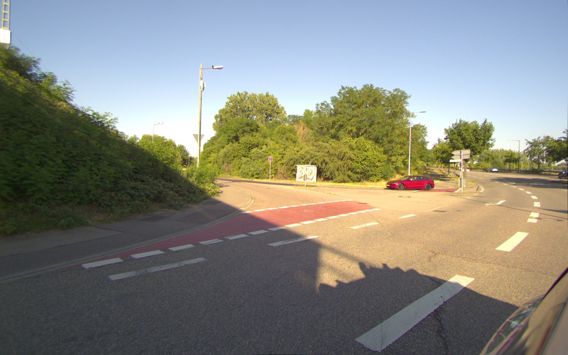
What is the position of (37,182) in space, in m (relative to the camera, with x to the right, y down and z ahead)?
(-5.74, 0.19, 6.94)

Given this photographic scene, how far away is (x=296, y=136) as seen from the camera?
46129mm

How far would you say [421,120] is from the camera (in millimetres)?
48336

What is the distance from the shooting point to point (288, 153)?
1543 inches

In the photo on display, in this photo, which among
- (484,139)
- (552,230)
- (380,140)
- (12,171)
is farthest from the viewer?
(380,140)

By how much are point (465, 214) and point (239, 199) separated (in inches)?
372

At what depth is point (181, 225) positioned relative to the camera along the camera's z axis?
315 inches

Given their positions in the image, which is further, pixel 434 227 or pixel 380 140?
pixel 380 140

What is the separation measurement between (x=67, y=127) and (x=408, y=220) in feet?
38.6

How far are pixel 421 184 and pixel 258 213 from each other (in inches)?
908

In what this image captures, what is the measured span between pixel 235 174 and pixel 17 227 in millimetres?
37325

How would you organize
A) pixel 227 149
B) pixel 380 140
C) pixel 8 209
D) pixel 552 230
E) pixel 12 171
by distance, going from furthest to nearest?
pixel 227 149
pixel 380 140
pixel 552 230
pixel 12 171
pixel 8 209

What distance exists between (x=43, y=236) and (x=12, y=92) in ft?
22.5

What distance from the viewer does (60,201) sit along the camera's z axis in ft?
24.3

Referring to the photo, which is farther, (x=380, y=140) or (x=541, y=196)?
(x=380, y=140)

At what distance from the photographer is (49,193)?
7643 millimetres

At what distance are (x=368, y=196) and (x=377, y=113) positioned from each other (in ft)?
88.0

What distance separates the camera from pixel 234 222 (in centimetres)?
860

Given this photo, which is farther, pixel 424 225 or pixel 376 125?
pixel 376 125

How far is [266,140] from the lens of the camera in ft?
152

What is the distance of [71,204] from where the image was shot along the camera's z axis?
753 cm

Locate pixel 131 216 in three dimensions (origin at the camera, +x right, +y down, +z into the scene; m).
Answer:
(-4.40, 1.22, 8.69)

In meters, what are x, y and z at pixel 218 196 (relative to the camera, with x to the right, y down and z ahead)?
(-3.09, 1.09, 14.74)
